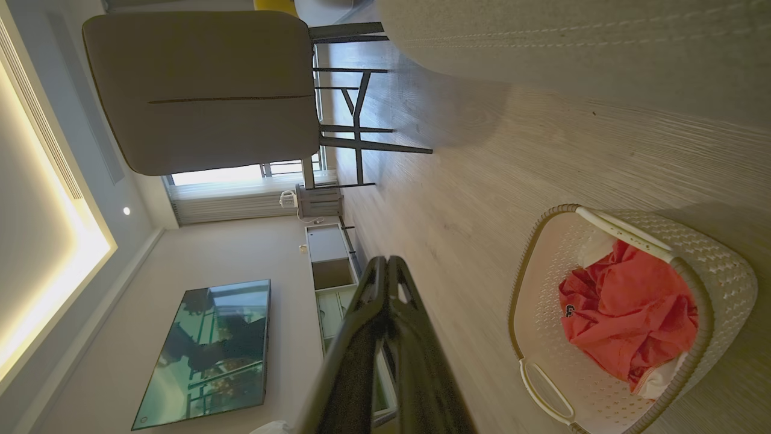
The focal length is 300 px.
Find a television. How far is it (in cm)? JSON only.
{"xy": [207, 378], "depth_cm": 192.3}
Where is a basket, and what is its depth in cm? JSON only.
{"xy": [579, 393], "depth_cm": 43.5}
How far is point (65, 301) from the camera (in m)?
2.096
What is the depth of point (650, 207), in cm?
41.5
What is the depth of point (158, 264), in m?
3.040
